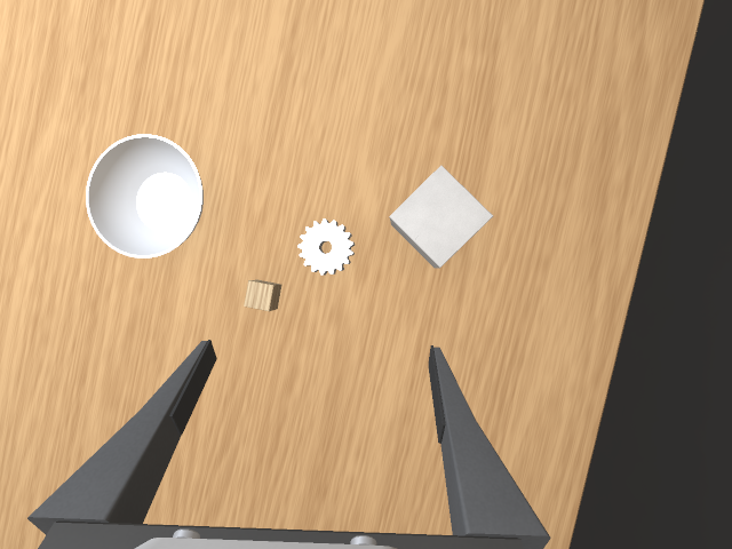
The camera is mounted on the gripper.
Along the gripper's forward direction, how far do the fingertips have left to the block seen at [262, 295] in centimeters? -> 18.8 cm
Please tell me the depth of the gear as seen from the camera. Report lengths in centimeters. -> 37.0 cm
Left of the end effector or right of it, where's the gear? -> Left
how much distance between gripper fingers and the block seen at [439, 217]
Report lengths in centimeters. -> 20.8 cm
